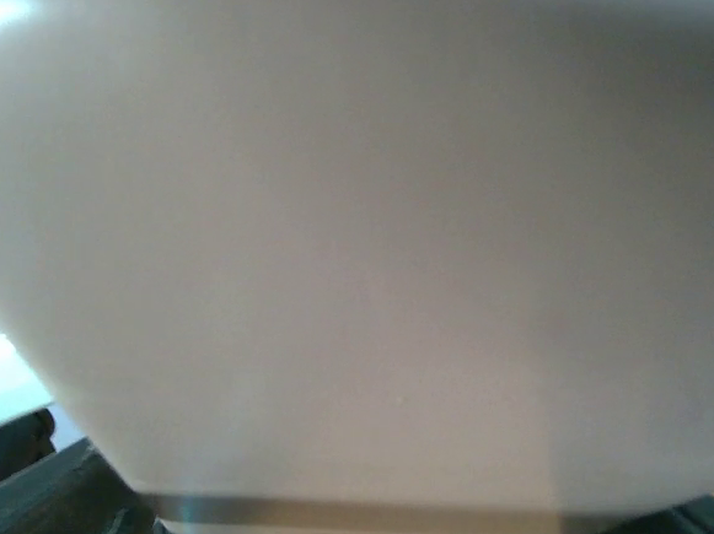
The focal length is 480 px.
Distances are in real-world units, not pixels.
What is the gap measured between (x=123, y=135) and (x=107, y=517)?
0.069 metres

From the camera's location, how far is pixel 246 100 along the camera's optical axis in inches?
1.59

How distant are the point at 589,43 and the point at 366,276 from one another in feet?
0.090

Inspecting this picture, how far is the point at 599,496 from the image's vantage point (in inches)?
2.50

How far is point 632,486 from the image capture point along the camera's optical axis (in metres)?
0.061

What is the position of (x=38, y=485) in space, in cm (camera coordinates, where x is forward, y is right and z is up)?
(6.3, -4.3, -2.9)

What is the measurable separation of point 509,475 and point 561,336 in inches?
0.93

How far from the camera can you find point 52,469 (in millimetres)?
67

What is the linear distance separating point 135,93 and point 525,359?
46mm

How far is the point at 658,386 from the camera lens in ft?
0.170

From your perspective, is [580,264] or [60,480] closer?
[580,264]

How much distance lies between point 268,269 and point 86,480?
51 mm

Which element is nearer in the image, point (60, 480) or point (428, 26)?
point (428, 26)

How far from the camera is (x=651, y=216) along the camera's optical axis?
4.3 cm

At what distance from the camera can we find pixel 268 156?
43 mm

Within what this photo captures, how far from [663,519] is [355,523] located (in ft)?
0.138

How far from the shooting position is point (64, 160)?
43 millimetres

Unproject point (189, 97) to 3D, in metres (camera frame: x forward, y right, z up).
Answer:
(0.040, -0.014, 0.014)

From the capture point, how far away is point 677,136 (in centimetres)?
4.1

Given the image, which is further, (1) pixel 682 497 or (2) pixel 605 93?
(1) pixel 682 497

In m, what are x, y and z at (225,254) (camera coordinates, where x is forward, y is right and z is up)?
(0.047, -0.013, 0.001)
